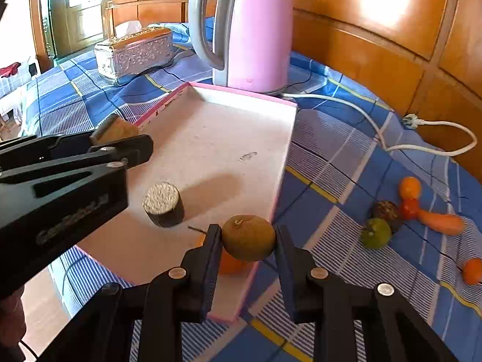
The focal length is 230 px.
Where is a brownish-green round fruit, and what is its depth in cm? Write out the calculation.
Pixel: (249, 237)
Edge pixels: (221, 238), (275, 238)
Size in the image = 275 - 221 = 54 px
Physical size ≈ 2.7 cm
Depth = focal length × physical size / size in the image = 230 × 2.7 / 54 = 11.5 cm
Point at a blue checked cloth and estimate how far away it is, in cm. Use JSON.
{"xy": [338, 171], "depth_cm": 27.0}
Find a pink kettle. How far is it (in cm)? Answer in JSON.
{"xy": [253, 29], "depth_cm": 29.1}
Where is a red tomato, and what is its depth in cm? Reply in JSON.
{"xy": [409, 208], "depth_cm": 22.5}
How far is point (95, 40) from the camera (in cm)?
275.3
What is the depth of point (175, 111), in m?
0.32
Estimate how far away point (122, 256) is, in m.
0.16
